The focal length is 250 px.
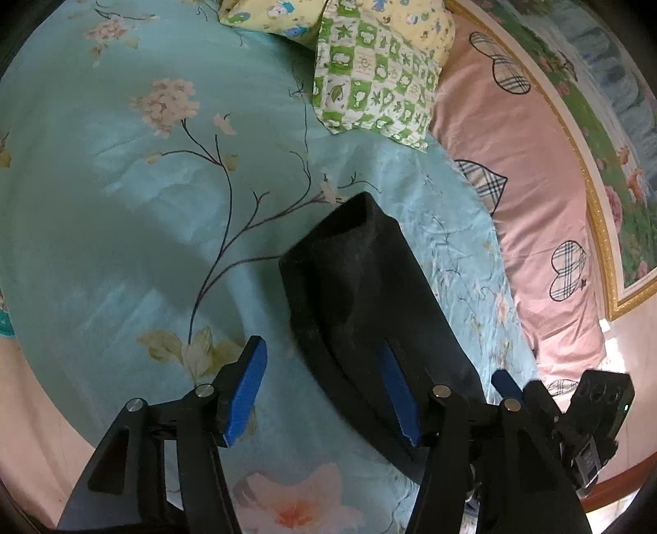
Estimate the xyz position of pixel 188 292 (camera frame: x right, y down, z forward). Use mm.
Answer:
(-71, 8, 120)

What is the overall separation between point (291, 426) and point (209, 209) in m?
0.140

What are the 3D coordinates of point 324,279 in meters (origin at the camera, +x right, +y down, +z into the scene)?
(0.001, 0.002, 0.145)

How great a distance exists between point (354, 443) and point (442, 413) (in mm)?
112

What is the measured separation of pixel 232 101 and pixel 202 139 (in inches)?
2.75

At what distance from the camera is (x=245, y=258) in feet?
0.498

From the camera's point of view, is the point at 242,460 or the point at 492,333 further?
the point at 492,333

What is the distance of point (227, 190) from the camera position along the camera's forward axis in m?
0.158

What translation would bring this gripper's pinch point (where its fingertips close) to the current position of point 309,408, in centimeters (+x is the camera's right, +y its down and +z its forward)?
(-0.8, 4.5, 0.9)

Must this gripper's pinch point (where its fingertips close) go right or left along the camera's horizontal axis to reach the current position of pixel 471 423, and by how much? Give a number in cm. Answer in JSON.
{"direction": "right", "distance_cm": 4.9}

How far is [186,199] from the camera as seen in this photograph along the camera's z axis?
0.135 meters

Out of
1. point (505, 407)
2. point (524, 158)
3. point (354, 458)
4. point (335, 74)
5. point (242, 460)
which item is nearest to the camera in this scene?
point (505, 407)

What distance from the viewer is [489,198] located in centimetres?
54.0

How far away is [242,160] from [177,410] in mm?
173

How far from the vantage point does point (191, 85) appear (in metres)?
0.152

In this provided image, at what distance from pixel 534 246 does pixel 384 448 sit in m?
0.681

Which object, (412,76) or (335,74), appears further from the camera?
(412,76)

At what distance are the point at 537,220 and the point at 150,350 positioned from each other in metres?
0.777

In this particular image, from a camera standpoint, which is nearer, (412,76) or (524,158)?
(412,76)

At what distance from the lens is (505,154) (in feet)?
1.489

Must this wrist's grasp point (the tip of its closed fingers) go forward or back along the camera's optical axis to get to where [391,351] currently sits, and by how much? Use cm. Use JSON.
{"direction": "back", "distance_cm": 2.8}

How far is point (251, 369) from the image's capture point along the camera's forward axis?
92 millimetres

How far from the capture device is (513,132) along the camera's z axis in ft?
1.345

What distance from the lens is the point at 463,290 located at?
39.4 cm

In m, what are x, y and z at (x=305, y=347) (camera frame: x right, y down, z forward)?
(-0.010, 0.043, 0.150)

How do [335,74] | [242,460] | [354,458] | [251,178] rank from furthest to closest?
1. [335,74]
2. [251,178]
3. [354,458]
4. [242,460]

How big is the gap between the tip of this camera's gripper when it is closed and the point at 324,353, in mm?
20
